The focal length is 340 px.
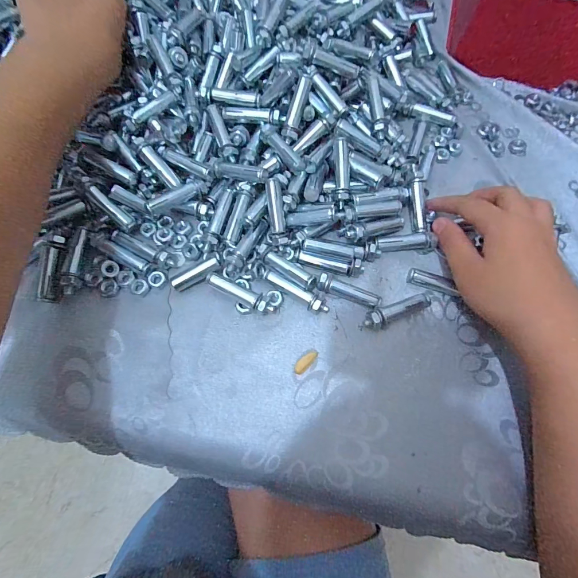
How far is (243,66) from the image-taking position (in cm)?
30.3

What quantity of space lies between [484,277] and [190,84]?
289mm

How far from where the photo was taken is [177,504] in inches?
16.43

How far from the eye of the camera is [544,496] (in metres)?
0.207

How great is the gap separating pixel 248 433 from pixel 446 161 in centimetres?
29.5

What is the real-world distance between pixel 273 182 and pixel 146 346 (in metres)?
0.156

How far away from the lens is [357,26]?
32.4 cm

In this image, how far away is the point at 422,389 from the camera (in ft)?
0.809

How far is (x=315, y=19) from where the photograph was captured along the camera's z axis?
1.014ft

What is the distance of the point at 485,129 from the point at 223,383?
1.108 feet

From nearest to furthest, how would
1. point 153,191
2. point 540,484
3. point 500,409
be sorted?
point 540,484, point 500,409, point 153,191

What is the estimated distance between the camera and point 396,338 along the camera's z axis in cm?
25.9

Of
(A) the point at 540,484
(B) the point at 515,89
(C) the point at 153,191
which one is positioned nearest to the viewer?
(A) the point at 540,484

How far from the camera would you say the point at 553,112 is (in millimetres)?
343

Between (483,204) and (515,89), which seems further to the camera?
(515,89)

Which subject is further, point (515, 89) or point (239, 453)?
point (515, 89)

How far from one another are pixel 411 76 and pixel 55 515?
3.861ft

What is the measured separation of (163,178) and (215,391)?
0.573ft

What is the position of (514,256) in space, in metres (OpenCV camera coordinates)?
(0.143, -0.021, 0.215)

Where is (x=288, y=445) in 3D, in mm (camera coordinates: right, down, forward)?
(-1, 107, 229)

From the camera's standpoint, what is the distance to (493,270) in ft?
0.725

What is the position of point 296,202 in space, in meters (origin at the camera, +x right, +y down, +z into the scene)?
(0.006, -0.070, 0.272)

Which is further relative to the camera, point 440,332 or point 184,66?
point 184,66
